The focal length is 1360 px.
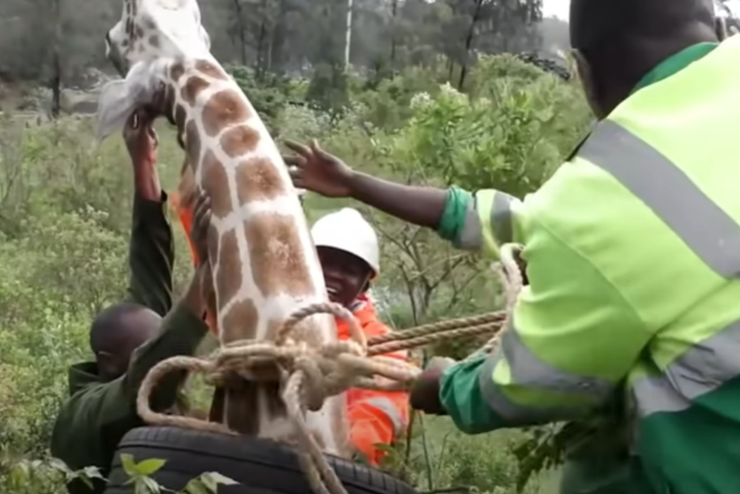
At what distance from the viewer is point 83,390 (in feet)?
9.41

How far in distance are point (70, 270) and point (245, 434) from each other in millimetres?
4841

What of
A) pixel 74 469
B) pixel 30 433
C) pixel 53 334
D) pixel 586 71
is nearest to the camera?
pixel 586 71

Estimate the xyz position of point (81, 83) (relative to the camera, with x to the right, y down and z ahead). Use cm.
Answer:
(-195, -110, 924)

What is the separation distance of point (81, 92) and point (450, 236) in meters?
6.78

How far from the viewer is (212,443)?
2.09 m

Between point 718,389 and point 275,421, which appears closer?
point 718,389

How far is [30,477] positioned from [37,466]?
0.20 feet

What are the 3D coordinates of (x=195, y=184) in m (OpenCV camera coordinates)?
(-0.34, -0.12, 2.67)

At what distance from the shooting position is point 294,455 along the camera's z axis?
6.70 feet

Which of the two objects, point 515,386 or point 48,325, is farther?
point 48,325

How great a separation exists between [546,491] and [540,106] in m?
1.78

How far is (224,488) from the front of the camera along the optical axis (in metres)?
2.04

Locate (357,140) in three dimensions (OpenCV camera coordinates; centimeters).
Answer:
(-7, -58, 742)

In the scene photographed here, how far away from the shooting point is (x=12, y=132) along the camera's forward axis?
31.4ft

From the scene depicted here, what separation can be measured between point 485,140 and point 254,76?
5045 millimetres

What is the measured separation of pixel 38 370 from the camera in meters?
5.41

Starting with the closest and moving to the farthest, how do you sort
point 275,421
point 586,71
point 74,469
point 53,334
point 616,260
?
point 616,260, point 586,71, point 275,421, point 74,469, point 53,334

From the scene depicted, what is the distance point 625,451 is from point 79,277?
5149 mm

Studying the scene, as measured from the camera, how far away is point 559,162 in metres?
4.90

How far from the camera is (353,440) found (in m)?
2.67

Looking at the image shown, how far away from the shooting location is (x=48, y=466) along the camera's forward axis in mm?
2310

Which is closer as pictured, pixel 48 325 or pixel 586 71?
pixel 586 71
